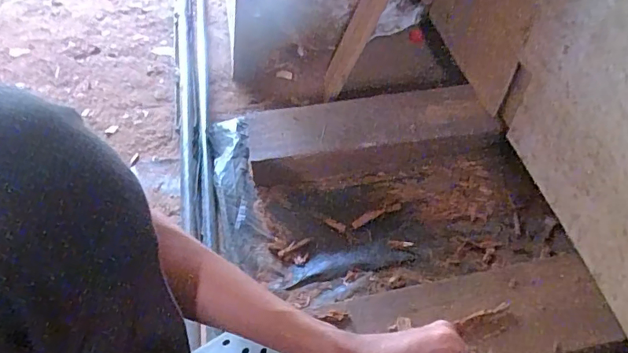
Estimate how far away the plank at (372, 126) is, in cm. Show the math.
Endpoints: (249, 136), (483, 109)
True size ≈ 38.5 cm
Size in pixels = √((483 - 249)² + (136 - 109)²) = 236 px
Focal length ≈ 480 px
Distance = focal length × true size / size in pixels = 480 × 38.5 / 236 = 78.3 cm
